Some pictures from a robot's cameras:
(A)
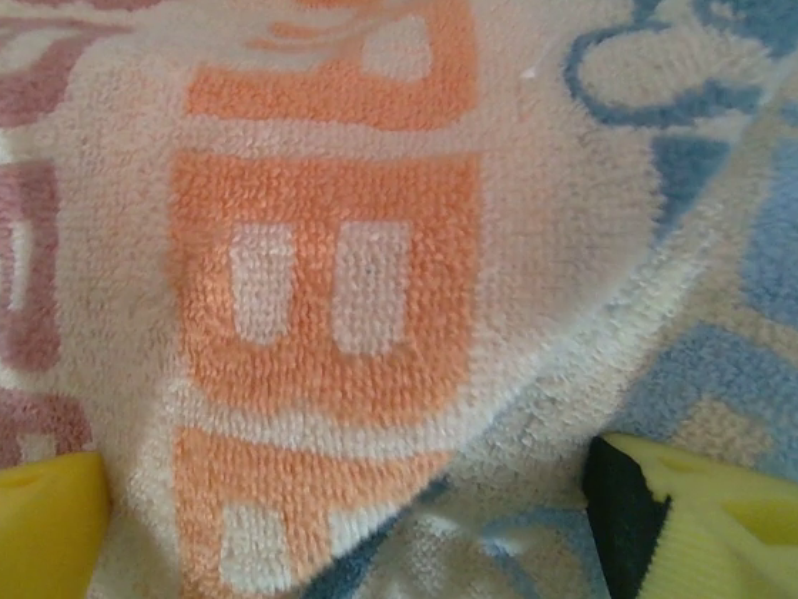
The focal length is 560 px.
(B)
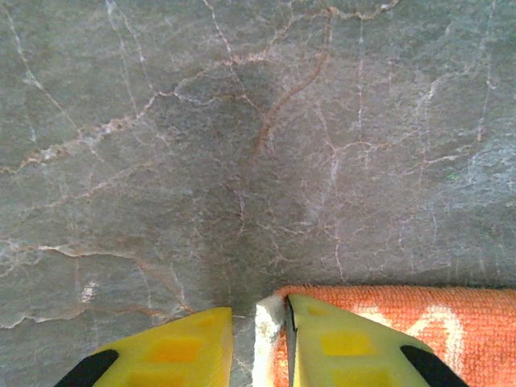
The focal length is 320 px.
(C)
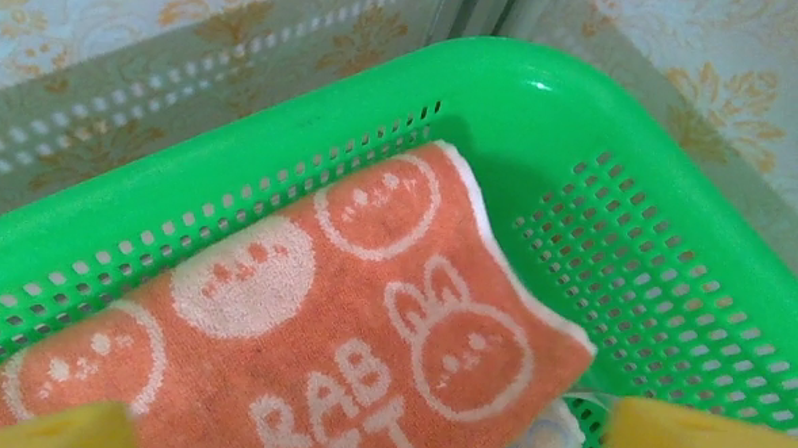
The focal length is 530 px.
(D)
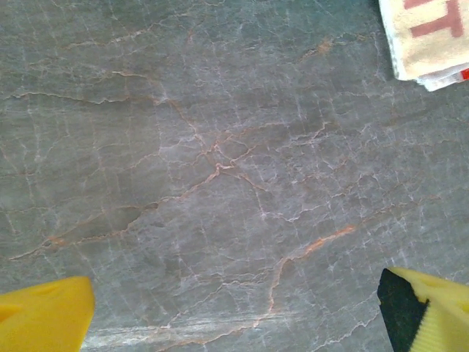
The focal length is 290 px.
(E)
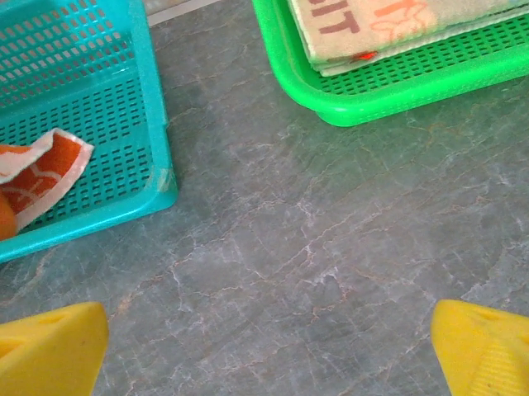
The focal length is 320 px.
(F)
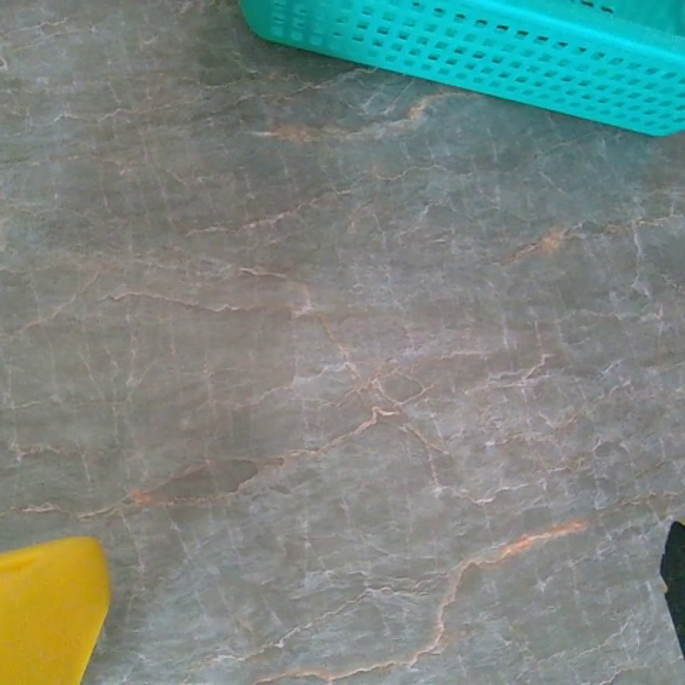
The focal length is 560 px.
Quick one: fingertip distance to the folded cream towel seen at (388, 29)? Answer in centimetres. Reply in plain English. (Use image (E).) Approximately 33.9 cm.
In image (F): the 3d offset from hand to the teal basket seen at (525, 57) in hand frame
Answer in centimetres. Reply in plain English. Estimate: 7.3 cm right, 8.0 cm up and 25.6 cm forward.
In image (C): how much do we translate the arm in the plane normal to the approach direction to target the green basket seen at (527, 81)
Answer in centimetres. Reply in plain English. Go 6.4 cm right and 3.1 cm up.
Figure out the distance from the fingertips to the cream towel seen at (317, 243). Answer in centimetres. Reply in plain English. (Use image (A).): approx 4.0 cm
